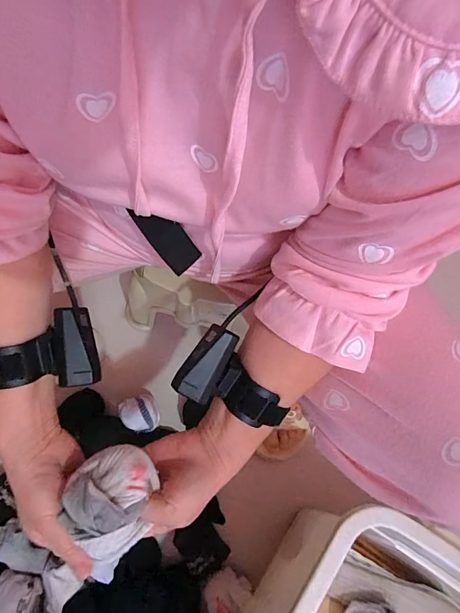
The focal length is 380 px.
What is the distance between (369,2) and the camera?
0.430 ft

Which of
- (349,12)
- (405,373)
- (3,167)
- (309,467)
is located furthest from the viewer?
(309,467)

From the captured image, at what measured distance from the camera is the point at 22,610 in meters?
0.49

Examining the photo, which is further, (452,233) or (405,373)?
(405,373)

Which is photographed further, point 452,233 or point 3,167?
point 3,167

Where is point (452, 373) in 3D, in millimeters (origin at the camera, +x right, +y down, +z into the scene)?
(163, 50, 291)

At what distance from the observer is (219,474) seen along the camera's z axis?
0.34 m

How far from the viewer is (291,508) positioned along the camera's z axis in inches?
24.59

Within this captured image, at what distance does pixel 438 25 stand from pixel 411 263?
0.14m

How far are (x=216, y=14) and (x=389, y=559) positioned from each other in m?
0.69

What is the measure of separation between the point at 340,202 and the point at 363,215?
0.70 inches

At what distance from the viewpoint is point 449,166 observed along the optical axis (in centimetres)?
18.4

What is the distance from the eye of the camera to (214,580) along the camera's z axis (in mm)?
576

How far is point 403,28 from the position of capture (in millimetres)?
131

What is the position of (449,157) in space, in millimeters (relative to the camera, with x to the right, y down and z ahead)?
(99, -68, 181)

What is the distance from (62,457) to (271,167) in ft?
1.00

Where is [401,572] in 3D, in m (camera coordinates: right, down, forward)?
(0.251, 0.392, 0.568)

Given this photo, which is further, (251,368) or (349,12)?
(251,368)

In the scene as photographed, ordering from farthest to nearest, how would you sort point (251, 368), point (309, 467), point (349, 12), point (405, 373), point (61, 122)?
1. point (309, 467)
2. point (251, 368)
3. point (405, 373)
4. point (61, 122)
5. point (349, 12)

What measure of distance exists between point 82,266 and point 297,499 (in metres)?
0.50

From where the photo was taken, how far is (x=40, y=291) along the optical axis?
1.042 feet

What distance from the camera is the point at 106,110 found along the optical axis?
20.6cm

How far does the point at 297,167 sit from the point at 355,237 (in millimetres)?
64
